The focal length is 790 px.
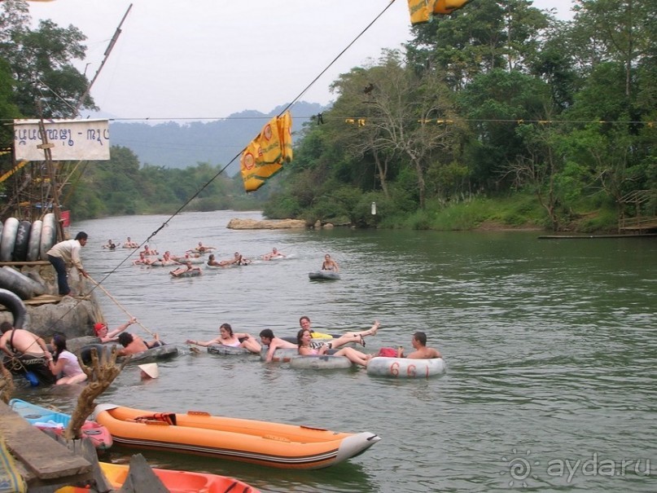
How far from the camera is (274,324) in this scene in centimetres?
2077

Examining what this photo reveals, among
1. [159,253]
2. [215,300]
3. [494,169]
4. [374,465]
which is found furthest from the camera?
[494,169]

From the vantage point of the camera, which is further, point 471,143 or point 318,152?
point 318,152

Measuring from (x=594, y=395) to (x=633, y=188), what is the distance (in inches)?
1245

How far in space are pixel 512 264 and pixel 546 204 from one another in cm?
1936

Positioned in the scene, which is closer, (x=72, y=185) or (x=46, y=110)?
(x=72, y=185)

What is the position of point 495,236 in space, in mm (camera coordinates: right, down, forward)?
(9742, -570, 46188)

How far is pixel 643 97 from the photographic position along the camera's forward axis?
39.3 m

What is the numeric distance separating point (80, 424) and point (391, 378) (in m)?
7.93

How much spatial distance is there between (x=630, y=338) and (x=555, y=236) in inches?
986

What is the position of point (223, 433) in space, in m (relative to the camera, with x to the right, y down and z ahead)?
(-1.35, 2.41, 10.18)

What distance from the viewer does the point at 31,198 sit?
34.5 metres

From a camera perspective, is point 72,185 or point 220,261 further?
point 220,261

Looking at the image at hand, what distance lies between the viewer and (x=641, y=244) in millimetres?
35781

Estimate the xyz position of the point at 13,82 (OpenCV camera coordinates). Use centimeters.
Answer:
(-1624, -843, 4078)

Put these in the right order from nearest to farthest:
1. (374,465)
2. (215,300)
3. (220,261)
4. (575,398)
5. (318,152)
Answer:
(374,465) < (575,398) < (215,300) < (220,261) < (318,152)

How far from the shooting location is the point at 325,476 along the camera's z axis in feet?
32.0

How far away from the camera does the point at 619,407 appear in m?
12.1

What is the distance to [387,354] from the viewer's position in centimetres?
1498

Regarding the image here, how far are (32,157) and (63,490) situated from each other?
14.6m

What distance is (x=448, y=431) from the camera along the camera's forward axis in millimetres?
11336

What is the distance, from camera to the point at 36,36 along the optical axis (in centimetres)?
5341

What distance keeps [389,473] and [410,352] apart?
6962 mm
